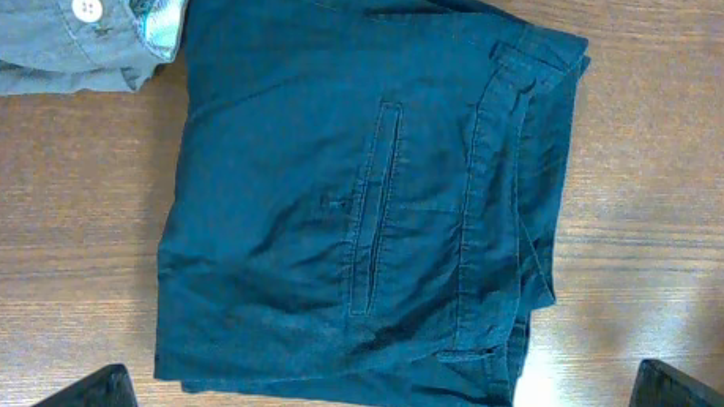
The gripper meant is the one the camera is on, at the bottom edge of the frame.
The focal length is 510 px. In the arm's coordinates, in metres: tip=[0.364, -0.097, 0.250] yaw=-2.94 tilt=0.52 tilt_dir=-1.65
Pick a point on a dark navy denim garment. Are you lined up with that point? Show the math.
Dark navy denim garment: pixel (357, 246)
Where the gripper would land: (328, 278)
Gap right in the picture ≈ 0.018 m
Gap up in the picture ≈ 0.020 m
Picture right, in the arm's axes = (cos(yaw), sin(yaw)) = (cos(-2.94), sin(-2.94)) = (-0.980, -0.200)
Picture up, in the arm's axes = (-sin(yaw), cos(yaw)) = (0.200, -0.980)
Move = gap right × picture right + gap up × picture up = 0.018 × (-0.980, -0.200) + 0.020 × (0.200, -0.980) = (-0.014, -0.023) m
Target = tip + move = (0.364, -0.097) + (-0.014, -0.023) = (0.350, -0.120) m
Length of the move = √((-0.014)² + (-0.023)²) = 0.027 m
Lined up (within 0.02 m)? 0.027 ≥ 0.02, so no
